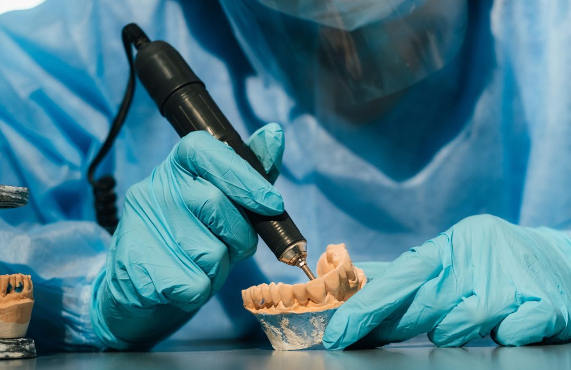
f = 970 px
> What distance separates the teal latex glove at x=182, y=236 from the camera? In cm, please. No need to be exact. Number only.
52
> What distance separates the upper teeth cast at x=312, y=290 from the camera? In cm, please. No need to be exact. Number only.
47
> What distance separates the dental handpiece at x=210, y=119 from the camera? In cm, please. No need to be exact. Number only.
53
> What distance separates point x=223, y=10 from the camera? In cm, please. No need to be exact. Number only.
67
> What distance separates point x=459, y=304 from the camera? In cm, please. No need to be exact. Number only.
47
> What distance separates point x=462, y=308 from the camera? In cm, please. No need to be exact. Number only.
47
